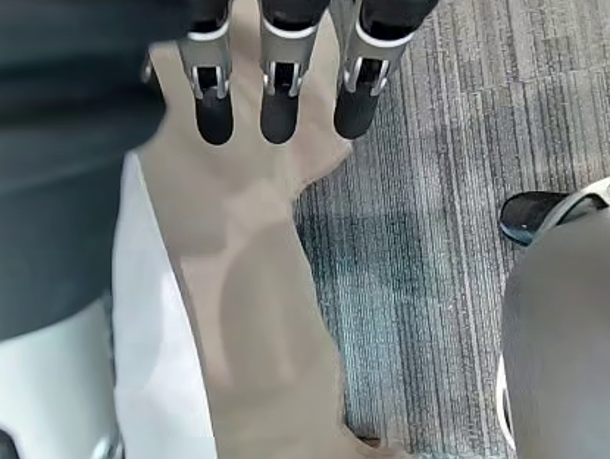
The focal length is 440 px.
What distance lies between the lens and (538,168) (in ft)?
1.981

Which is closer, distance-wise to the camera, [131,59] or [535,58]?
[131,59]

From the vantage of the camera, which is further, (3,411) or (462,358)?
(462,358)

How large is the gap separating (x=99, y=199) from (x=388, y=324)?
1.983 feet

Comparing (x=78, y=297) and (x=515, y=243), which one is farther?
(x=515, y=243)

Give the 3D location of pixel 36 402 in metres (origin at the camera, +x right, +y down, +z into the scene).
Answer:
(-0.041, 0.026, 0.062)

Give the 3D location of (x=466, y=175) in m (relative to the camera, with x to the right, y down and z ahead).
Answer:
(0.211, -0.070, 0.623)

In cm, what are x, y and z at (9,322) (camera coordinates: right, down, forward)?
(-4.0, 1.3, 5.6)

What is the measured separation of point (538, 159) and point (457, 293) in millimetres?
196

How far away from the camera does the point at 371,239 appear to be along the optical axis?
2.114 feet

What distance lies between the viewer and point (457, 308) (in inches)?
24.14

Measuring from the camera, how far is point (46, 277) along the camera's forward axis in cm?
5.7

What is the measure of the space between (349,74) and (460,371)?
1.825 ft

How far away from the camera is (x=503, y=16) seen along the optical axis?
629 millimetres

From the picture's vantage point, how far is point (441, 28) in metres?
0.642

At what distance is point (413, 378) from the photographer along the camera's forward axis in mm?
622

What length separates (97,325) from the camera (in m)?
0.067

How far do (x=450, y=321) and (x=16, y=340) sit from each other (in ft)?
2.008

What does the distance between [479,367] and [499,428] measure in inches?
3.25

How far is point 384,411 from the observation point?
2.091ft

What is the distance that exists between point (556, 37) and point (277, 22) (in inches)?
24.36
